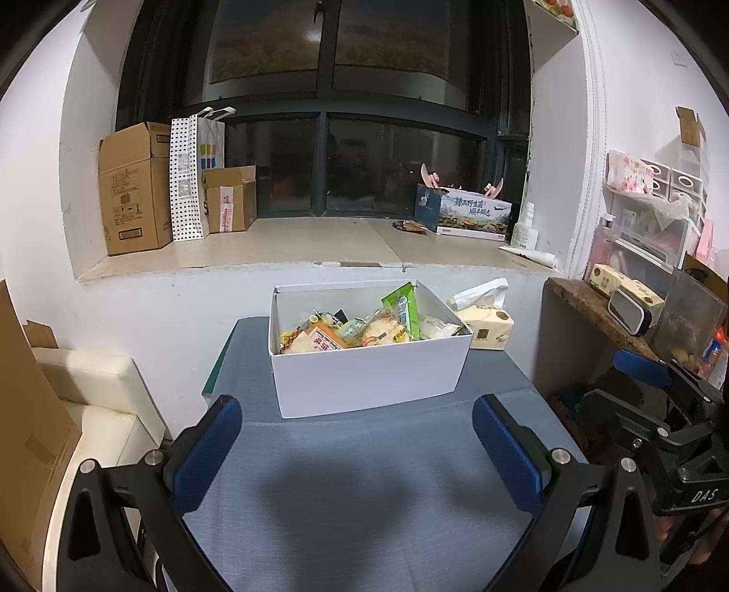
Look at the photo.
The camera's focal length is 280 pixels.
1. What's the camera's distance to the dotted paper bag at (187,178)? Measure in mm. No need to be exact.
647
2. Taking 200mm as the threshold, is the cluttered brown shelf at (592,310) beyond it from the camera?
yes
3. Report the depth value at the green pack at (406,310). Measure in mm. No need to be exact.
457
